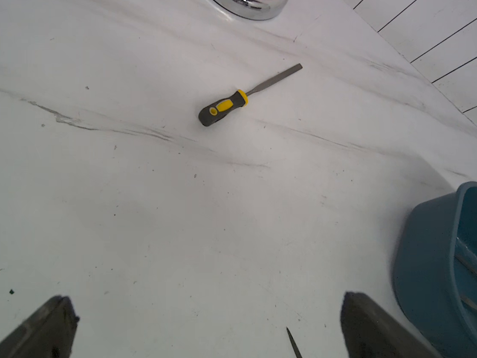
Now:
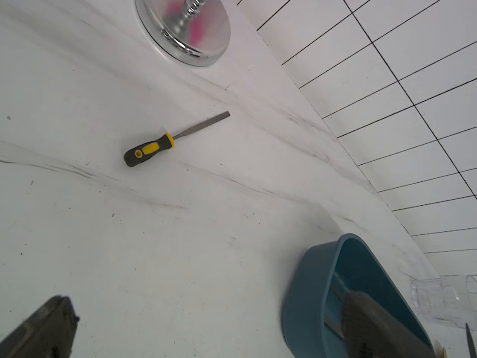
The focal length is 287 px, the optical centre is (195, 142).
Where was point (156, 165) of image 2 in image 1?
[232, 123]
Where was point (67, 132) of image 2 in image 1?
[140, 97]
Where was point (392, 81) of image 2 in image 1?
out of view
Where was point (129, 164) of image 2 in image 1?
[204, 124]
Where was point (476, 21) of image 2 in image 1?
out of view
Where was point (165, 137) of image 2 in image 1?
[237, 94]
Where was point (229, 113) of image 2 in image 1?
[301, 65]
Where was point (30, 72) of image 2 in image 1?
[99, 44]
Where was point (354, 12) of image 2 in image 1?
out of view
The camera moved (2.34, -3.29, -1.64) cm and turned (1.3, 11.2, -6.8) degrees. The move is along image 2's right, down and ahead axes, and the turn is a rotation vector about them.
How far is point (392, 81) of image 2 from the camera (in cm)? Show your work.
Same point in image 1: out of view, so can't triangulate
Estimated depth ≈ 48.6 cm
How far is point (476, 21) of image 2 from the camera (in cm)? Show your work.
Same point in image 1: out of view, so can't triangulate
Estimated depth ≈ 39.8 cm
